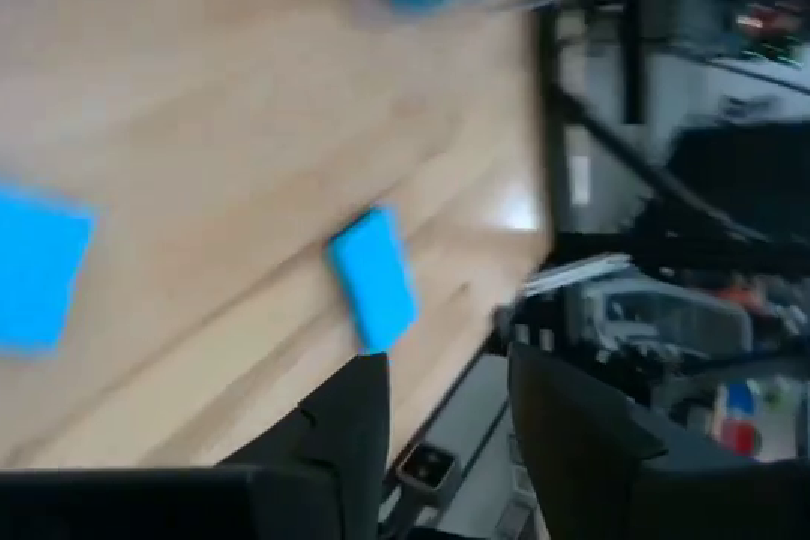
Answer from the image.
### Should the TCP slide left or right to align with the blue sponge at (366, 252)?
left

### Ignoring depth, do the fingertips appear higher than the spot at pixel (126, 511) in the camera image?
yes

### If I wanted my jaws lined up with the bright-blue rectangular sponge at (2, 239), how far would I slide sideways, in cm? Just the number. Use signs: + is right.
-16.4

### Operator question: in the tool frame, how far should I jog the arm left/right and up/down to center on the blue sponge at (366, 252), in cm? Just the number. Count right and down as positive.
[-3.5, 5.3]

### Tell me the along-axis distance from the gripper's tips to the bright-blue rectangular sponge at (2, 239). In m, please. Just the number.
0.083

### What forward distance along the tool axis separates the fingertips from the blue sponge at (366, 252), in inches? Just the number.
9.8

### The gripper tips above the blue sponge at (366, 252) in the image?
no

